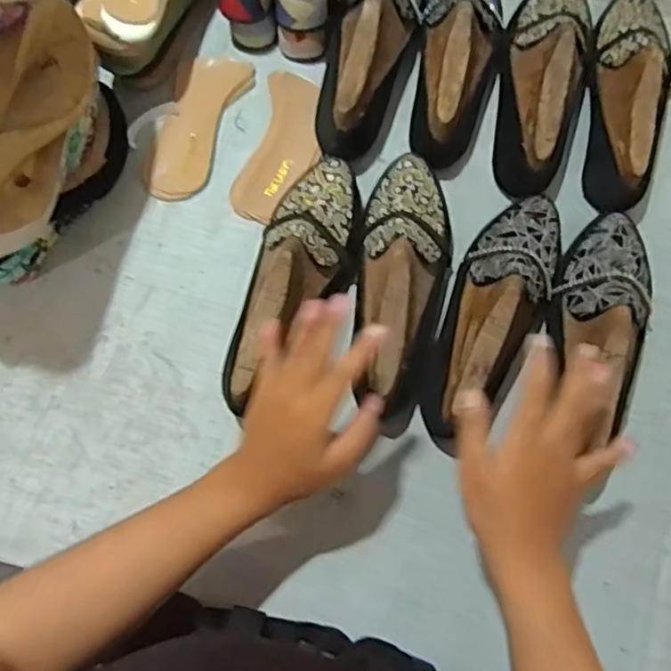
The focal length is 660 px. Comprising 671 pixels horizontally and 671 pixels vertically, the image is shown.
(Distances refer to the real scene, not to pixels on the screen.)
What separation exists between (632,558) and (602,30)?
500 millimetres

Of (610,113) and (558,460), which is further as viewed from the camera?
(610,113)

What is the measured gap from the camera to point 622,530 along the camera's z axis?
0.56 m

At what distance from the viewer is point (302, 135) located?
0.65 m

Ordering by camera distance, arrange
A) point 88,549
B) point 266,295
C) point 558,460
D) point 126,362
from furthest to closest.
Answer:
point 126,362
point 266,295
point 558,460
point 88,549

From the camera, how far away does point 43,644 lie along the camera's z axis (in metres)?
0.36

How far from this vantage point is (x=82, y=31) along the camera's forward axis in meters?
0.56

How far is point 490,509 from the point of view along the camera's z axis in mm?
430

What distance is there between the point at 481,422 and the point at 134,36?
1.486 feet

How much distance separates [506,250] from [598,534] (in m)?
0.25

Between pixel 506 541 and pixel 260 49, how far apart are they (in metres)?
0.54

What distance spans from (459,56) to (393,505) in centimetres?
40.3

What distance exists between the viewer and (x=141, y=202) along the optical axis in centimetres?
64.5

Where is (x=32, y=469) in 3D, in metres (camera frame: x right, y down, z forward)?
(-0.262, 0.116, 0.570)

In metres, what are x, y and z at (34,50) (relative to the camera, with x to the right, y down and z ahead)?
(-0.234, -0.221, 0.512)

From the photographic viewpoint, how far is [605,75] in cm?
63.4

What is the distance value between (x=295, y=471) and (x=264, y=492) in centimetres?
2.5

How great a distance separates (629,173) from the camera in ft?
1.92

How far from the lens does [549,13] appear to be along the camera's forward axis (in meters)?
0.63

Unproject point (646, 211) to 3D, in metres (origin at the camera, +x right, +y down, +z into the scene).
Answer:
(0.304, -0.121, 0.646)

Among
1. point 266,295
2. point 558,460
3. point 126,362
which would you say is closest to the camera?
point 558,460

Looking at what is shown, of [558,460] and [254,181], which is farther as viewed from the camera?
[254,181]

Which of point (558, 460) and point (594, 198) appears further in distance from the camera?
point (594, 198)
